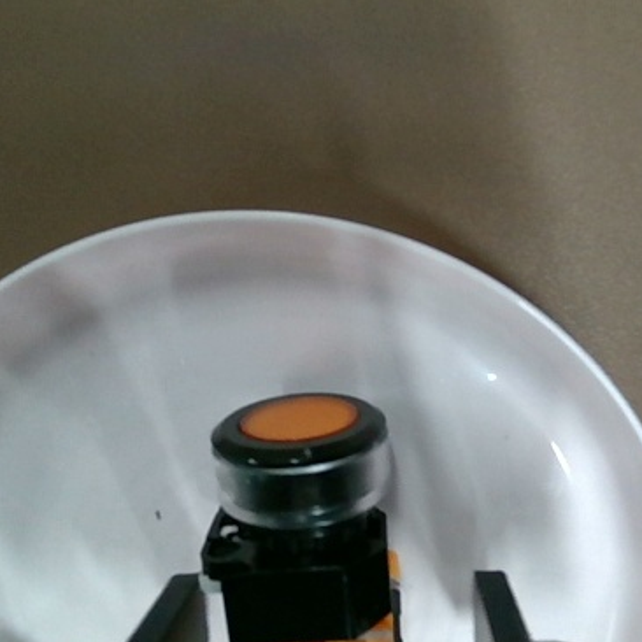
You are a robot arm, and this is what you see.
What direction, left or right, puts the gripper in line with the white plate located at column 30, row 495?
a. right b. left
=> b
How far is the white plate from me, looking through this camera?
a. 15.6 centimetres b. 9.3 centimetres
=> a
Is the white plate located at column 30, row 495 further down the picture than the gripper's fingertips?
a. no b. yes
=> a
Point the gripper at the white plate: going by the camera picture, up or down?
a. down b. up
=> b
